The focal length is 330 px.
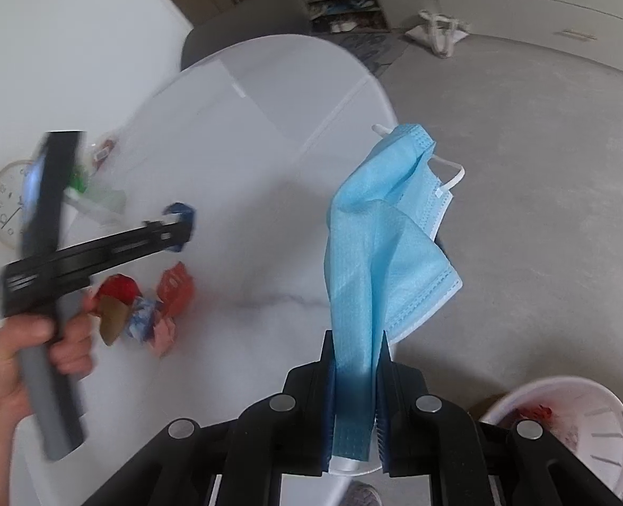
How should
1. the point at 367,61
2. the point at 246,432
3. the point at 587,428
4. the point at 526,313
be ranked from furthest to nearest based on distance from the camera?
the point at 367,61 → the point at 526,313 → the point at 587,428 → the point at 246,432

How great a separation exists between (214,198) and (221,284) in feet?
0.414

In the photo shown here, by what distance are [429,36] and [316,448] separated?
1934mm

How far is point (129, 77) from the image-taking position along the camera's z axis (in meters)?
0.777

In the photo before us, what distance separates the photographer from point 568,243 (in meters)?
0.784

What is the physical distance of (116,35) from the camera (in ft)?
2.227

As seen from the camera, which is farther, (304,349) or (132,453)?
(132,453)

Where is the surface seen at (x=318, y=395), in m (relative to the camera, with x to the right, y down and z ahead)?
(0.001, 0.039, 0.083)

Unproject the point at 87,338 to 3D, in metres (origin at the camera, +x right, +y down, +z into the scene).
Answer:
(-0.152, 0.055, 0.176)

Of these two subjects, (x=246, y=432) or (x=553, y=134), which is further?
(x=553, y=134)

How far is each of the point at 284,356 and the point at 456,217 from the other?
934 mm

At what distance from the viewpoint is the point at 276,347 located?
0.261m

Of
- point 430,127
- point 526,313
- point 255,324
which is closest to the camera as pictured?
point 255,324

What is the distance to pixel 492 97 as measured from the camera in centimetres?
115.3

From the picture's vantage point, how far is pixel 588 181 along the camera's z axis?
81.4 cm

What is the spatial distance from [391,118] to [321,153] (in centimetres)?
8.4

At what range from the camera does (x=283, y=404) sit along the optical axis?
7.7 centimetres

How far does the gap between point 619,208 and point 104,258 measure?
50.14 inches

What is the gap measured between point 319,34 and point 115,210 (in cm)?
228.9

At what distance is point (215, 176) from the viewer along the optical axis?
1.372 feet

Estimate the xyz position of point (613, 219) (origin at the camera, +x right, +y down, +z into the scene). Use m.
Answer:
(0.971, -0.120, 0.723)

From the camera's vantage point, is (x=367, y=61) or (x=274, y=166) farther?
(x=367, y=61)

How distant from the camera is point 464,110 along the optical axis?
47.05 inches
